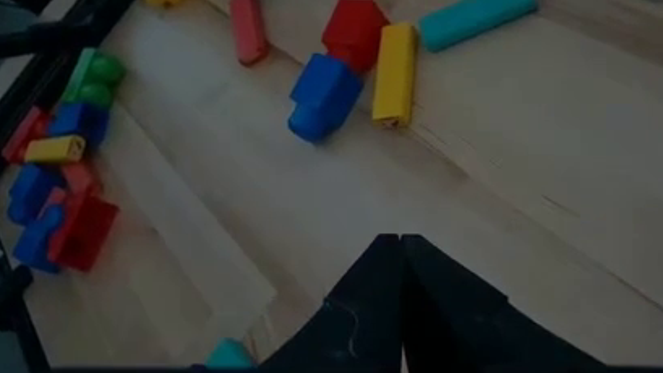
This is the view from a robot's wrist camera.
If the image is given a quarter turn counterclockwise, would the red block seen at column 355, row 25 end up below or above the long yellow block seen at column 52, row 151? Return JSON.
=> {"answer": "above"}
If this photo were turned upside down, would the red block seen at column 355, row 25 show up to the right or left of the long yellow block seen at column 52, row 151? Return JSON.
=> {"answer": "left"}
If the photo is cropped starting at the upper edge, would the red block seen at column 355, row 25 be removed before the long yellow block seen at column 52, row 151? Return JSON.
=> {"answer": "yes"}
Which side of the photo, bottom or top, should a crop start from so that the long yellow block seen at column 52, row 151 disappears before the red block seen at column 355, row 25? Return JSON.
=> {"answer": "bottom"}
